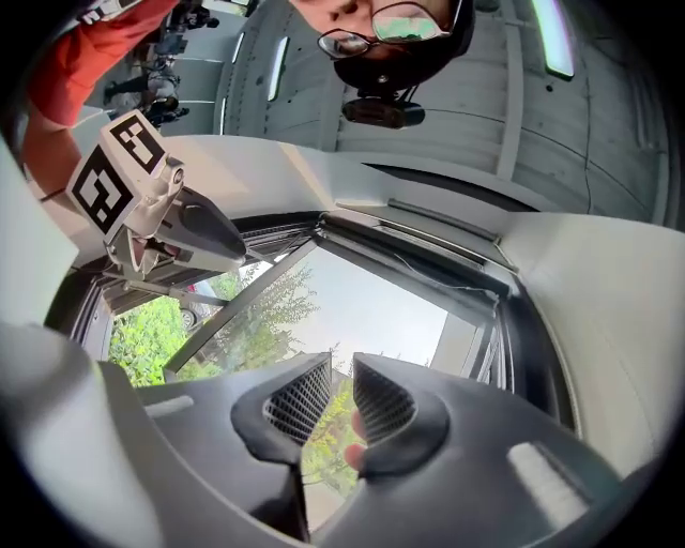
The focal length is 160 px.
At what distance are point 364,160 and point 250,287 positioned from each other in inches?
53.85

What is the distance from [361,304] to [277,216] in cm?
39.7

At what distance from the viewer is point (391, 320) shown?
0.425 m

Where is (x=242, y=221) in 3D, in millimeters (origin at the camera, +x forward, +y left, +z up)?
(429, 296, 160)

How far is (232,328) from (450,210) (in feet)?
4.110

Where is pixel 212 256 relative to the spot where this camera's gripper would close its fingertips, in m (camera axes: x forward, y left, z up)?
(0.029, 0.121, 0.071)

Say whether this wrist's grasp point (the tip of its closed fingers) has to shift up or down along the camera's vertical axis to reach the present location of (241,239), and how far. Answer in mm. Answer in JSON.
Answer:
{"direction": "up", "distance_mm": 97}

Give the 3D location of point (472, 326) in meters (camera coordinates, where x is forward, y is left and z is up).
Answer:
(0.369, -0.364, -0.146)

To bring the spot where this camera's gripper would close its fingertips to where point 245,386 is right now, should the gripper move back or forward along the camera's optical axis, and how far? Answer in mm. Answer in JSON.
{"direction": "back", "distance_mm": 50}

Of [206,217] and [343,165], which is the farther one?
[343,165]

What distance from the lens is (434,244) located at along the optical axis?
0.980m

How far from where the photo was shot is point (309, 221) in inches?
23.82

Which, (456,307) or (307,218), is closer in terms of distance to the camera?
(456,307)

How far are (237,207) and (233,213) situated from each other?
0.021m

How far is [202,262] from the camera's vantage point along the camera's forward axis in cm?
13.4

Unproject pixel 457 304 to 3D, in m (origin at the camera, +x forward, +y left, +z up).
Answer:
(0.388, -0.318, -0.083)

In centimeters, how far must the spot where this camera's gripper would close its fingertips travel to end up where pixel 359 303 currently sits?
36.5

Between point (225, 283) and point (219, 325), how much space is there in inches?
5.70

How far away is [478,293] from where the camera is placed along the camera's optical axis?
34.5 centimetres

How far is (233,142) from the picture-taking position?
30.1 centimetres

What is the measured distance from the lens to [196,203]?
139 mm

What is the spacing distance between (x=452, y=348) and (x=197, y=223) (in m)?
0.560

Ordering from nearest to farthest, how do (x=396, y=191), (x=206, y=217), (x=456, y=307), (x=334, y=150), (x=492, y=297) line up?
(x=206, y=217)
(x=492, y=297)
(x=456, y=307)
(x=396, y=191)
(x=334, y=150)

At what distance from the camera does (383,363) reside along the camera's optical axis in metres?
0.090

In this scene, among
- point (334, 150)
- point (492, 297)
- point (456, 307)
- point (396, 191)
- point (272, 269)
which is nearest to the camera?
point (492, 297)

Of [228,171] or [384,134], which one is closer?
[228,171]

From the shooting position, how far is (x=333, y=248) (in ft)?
2.026
